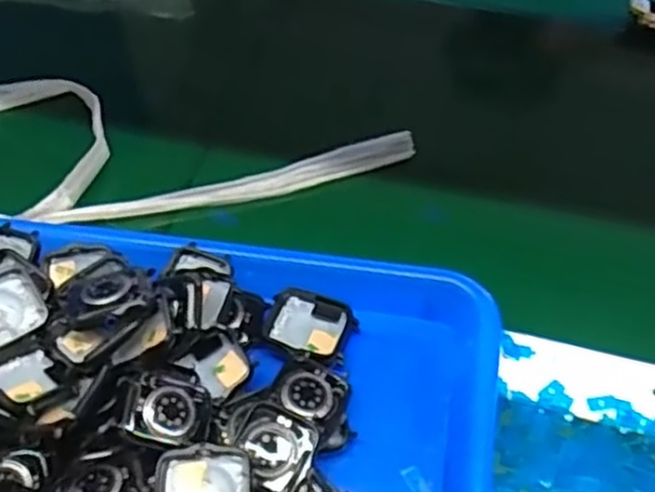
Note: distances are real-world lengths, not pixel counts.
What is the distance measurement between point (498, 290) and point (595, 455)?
208 mm

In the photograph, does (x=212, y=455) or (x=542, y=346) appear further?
(x=542, y=346)

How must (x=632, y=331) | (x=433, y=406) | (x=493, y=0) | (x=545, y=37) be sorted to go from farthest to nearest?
(x=545, y=37), (x=493, y=0), (x=632, y=331), (x=433, y=406)

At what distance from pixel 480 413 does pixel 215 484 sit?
0.423 ft

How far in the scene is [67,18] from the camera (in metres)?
2.04

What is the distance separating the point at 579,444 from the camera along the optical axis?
1.232ft

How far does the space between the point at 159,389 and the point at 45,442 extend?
6.1 centimetres

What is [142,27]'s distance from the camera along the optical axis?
229.4 centimetres

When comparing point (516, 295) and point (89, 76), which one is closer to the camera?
point (516, 295)

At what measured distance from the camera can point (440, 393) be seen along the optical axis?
389 mm

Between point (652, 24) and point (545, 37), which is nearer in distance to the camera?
point (652, 24)

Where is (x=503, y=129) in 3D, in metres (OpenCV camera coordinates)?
(0.259, -0.171, 1.114)

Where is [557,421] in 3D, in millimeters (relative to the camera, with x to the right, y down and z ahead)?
(116, 89, 381)

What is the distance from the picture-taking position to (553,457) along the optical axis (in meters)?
0.37

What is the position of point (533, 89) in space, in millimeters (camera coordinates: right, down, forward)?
(294, -223, 1080)

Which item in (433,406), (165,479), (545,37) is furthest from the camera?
(545,37)

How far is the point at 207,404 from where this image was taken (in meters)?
0.36

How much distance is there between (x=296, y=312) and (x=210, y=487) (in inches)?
4.41

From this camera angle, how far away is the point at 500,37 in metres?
1.05

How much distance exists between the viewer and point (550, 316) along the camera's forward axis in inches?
22.20

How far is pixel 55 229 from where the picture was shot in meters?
0.43

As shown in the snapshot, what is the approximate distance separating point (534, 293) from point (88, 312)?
341 mm
